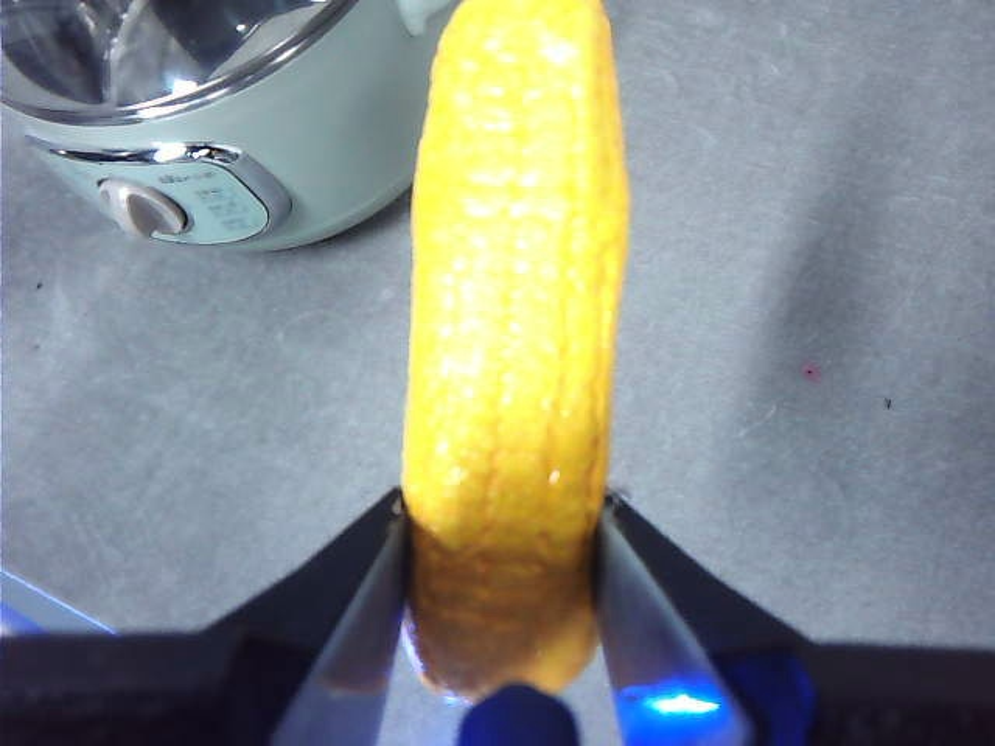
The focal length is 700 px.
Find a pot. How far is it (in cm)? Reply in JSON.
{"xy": [204, 140], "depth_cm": 29.8}
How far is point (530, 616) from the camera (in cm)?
11.4
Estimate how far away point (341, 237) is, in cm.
41.1
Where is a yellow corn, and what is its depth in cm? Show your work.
Location: (513, 311)
Endpoints: (409, 344), (614, 352)
Span in the image = sqrt((614 - 409)^2 + (352 - 344)^2) = 205 px
Real span ≈ 3.3 cm
Depth = focal length * real span / span in the image = 700 * 3.3 / 205 = 11.3 cm
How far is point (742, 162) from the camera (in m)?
0.384
